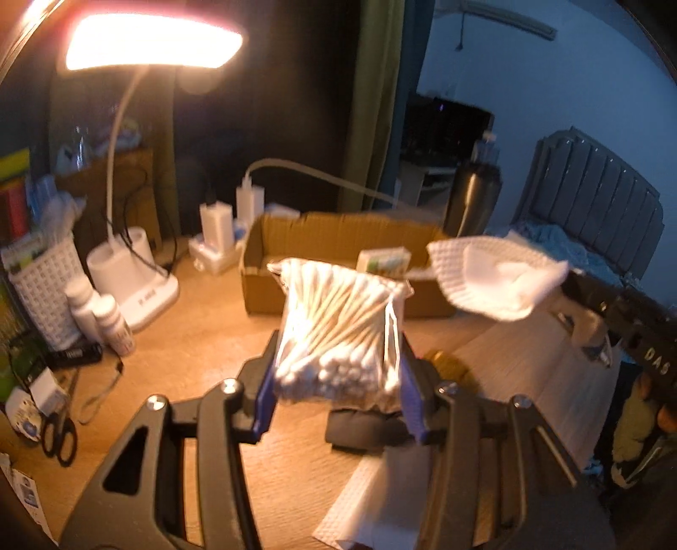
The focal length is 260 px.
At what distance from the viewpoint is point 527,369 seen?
243mm

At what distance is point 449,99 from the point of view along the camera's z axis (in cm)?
153.9

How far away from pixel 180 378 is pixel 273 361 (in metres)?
0.173

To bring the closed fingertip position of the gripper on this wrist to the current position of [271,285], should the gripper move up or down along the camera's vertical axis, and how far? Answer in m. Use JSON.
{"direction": "up", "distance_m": 0.023}

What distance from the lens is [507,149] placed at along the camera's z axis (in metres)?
1.514

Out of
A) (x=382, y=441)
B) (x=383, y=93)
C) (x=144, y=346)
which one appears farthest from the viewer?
(x=383, y=93)

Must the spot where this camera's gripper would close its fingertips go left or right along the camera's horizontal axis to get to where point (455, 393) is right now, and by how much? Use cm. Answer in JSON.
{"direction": "right", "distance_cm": 3.9}

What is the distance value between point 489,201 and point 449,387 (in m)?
0.398

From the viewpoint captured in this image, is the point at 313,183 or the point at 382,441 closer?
the point at 382,441

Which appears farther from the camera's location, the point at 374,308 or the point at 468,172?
the point at 468,172

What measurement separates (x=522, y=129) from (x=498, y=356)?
79.99 inches

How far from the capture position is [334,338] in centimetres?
10.4

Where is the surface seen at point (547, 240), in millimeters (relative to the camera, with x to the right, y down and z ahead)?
(1311, -201, 1211)

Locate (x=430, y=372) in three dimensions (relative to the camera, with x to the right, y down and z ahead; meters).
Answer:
(0.035, 0.037, 0.087)

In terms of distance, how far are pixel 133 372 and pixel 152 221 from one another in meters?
0.230

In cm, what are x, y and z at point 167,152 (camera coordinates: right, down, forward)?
(-29.3, -20.9, 34.3)

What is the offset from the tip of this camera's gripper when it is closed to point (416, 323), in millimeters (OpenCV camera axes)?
(96, 25, 167)

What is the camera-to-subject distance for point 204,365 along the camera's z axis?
0.707ft

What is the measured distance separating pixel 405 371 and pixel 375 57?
3.198 feet

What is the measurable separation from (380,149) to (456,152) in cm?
93.6

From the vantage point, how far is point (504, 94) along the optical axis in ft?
4.260

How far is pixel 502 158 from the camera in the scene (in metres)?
1.574

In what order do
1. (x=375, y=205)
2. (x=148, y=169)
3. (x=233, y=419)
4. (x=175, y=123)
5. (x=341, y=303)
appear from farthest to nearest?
(x=375, y=205) > (x=175, y=123) > (x=148, y=169) > (x=341, y=303) > (x=233, y=419)

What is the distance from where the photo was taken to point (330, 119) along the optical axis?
2.778 ft

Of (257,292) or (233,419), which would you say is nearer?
(233,419)

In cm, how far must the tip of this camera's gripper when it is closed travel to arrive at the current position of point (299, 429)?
11.1

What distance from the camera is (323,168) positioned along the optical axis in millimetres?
939
